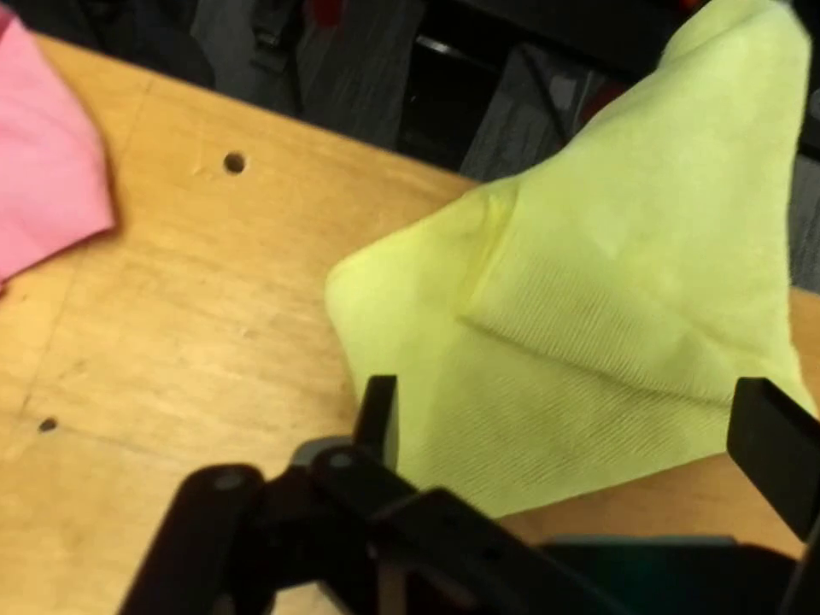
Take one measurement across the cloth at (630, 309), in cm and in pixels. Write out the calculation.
Real size ≈ 12.9 cm
Edges: (554, 156), (703, 456)
Size in pixels = √((703 − 554)² + (456 − 156)²) = 335 px
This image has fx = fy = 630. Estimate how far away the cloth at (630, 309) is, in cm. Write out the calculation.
Distance = focal length × real size ÷ size in pixels = 630 × 12.9 ÷ 335 = 24.3 cm
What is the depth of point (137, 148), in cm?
24.6
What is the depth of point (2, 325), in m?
0.232
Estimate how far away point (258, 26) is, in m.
0.370
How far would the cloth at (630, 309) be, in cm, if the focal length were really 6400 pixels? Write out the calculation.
Distance = focal length × real size ÷ size in pixels = 6400 × 12.9 ÷ 335 = 246.4 cm
